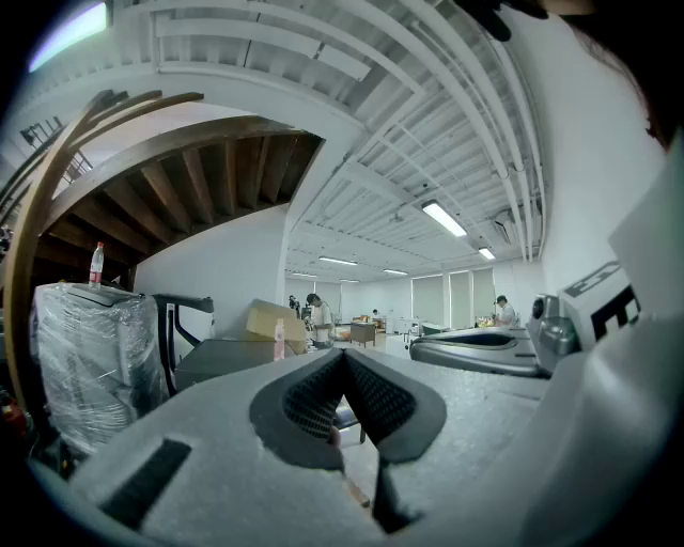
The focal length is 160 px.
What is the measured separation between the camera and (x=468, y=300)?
4.52 m

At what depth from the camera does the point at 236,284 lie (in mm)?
1737

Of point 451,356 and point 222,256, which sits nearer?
point 451,356

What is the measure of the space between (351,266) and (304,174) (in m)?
3.88

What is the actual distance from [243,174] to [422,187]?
80.46 inches

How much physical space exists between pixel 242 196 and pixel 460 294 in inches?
247.74

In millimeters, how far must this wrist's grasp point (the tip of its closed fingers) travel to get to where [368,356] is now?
19

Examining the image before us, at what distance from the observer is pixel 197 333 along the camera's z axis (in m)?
1.06

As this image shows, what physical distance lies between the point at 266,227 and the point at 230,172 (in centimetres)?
100.1

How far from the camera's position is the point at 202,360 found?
546mm

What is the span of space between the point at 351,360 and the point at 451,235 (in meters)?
3.52

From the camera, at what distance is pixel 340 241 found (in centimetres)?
349.5

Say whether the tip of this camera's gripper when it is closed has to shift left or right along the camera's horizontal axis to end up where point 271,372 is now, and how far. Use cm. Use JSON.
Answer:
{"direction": "left", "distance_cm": 4.5}

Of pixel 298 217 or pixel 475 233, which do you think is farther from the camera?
pixel 475 233

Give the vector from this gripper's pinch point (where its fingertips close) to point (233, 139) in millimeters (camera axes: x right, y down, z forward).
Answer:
(-682, -865, 619)

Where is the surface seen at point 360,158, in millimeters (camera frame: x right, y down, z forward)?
(197, -1160, 1494)

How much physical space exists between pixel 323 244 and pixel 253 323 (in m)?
2.99

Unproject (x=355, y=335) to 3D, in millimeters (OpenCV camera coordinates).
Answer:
(446, 2206, 5090)

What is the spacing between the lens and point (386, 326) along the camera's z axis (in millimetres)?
6078

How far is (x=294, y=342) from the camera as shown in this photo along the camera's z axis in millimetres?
1350

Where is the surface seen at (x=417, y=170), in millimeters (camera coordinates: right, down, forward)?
(847, -1113, 1554)

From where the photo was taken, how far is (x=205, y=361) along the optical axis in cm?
54.8

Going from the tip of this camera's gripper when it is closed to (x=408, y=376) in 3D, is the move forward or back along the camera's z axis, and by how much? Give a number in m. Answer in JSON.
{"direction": "back", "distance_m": 0.045}

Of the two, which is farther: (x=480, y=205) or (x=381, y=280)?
(x=381, y=280)

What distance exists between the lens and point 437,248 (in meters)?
3.80

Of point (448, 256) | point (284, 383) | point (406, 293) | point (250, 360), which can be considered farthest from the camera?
point (406, 293)

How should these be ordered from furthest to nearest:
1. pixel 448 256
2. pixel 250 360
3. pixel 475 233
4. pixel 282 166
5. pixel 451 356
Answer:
pixel 448 256
pixel 475 233
pixel 282 166
pixel 250 360
pixel 451 356
